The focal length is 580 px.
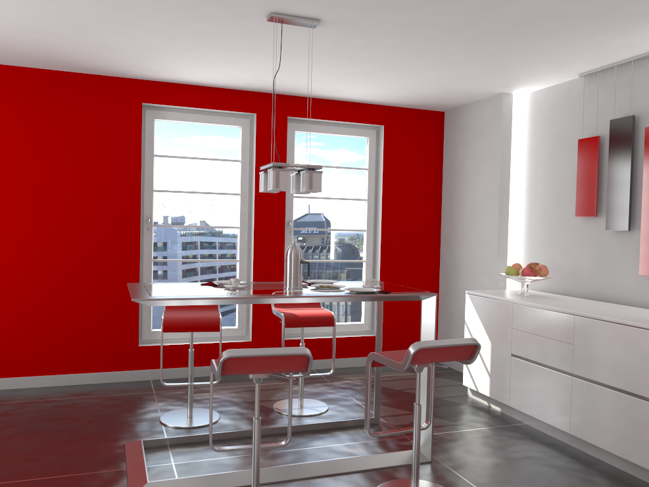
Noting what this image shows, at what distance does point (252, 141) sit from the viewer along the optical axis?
549cm

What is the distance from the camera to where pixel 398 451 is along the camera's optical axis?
11.4 feet

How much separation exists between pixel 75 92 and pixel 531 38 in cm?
356

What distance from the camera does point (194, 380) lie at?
5.14 meters

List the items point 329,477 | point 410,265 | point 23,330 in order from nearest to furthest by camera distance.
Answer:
point 329,477, point 23,330, point 410,265

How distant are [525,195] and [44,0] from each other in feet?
13.0

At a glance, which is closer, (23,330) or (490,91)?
(23,330)

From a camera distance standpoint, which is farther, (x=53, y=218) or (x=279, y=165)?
(x=53, y=218)

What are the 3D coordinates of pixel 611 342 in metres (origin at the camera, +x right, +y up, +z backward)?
(1.68, -0.58, -3.42)

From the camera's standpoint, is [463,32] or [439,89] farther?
[439,89]

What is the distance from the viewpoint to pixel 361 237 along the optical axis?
5906 mm

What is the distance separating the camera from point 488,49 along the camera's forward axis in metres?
3.96

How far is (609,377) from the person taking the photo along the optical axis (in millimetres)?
3426

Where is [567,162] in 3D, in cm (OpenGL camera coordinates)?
(196, 65, -470)

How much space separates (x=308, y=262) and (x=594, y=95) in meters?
2.67

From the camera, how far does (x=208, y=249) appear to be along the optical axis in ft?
17.6

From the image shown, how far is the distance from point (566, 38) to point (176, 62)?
9.10 ft

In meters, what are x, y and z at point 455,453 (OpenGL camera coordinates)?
(0.80, -1.29, -3.58)

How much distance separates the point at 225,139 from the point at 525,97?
273cm

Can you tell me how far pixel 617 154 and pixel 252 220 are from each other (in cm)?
308

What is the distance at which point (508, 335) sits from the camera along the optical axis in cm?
430

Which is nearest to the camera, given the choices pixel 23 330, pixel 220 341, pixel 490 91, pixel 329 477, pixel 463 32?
pixel 329 477

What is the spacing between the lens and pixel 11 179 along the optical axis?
469 centimetres
